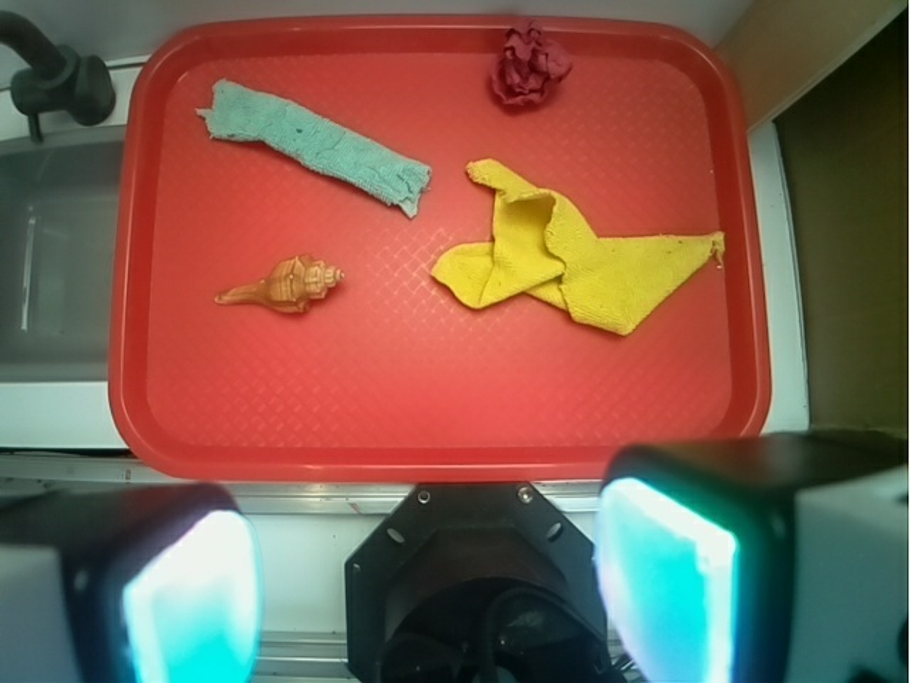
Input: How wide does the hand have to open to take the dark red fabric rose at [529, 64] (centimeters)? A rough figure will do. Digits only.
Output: 5
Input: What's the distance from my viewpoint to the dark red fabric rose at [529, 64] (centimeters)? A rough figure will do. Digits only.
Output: 31
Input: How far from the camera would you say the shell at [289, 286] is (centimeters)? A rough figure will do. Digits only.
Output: 28
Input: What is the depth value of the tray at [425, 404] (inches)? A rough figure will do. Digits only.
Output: 12
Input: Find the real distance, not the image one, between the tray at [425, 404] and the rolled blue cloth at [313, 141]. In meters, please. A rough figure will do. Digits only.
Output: 0.18
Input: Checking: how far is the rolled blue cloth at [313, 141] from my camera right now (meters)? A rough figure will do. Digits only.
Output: 0.30
